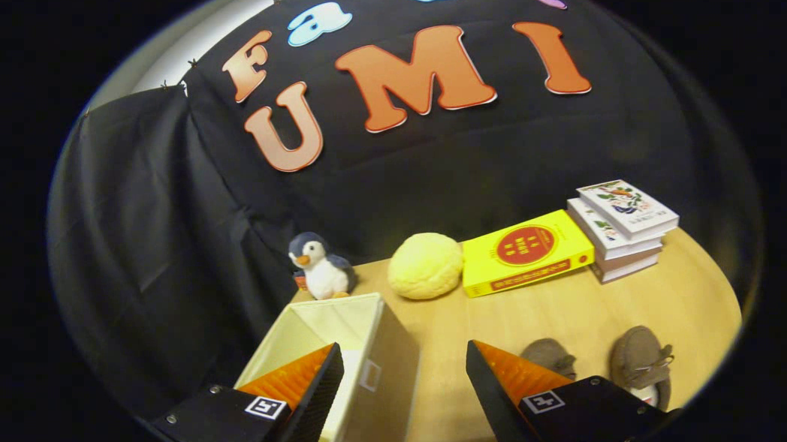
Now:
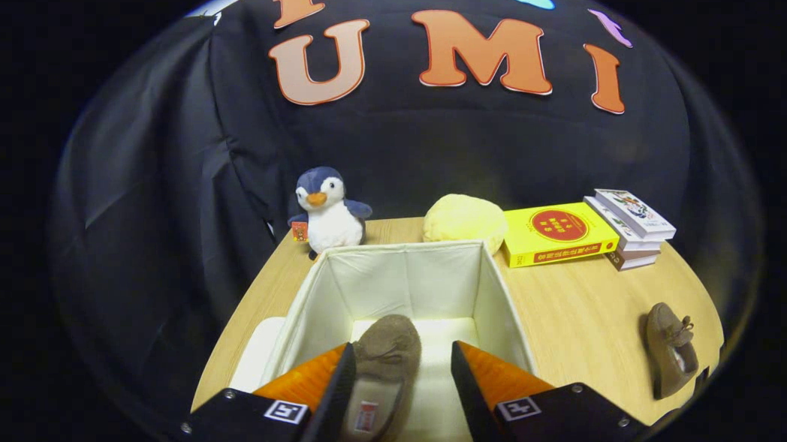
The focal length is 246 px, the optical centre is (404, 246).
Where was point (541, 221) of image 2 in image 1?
[507, 244]
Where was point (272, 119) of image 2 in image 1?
[273, 184]
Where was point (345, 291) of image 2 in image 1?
[314, 329]
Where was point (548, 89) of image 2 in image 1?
[492, 94]
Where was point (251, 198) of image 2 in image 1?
[277, 252]
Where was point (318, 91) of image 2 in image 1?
[295, 158]
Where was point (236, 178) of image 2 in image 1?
[259, 239]
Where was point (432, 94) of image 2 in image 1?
[385, 137]
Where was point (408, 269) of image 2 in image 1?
[341, 316]
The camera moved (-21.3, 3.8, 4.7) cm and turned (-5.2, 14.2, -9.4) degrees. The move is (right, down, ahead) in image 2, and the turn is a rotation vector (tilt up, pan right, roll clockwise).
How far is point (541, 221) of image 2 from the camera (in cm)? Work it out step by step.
In image 1: (507, 244)
Lens distortion: too large to triangulate
Estimated depth: about 49.9 cm
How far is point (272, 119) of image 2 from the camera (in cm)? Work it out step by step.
In image 1: (273, 184)
Lens distortion: too large to triangulate
Estimated depth: about 60.7 cm
